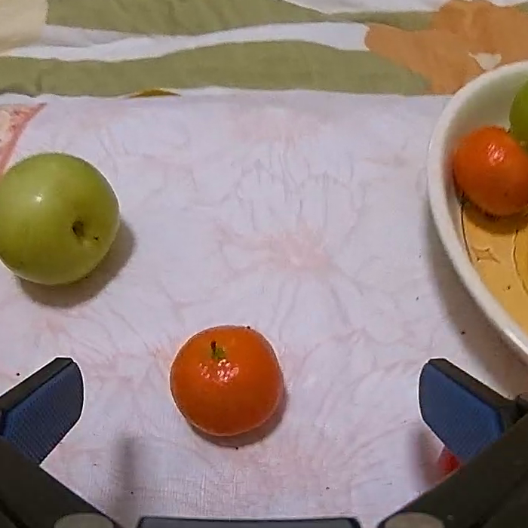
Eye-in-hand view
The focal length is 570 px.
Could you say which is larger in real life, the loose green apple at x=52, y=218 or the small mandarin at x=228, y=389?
loose green apple
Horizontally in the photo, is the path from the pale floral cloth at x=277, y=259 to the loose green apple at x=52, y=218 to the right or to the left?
left
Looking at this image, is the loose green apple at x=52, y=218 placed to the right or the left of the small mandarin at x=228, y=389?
left
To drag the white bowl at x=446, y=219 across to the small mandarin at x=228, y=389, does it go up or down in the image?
down
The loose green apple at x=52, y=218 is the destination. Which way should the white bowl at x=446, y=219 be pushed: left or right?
left
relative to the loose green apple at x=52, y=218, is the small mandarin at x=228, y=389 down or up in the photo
down
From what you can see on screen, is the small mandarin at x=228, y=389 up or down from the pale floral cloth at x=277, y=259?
down
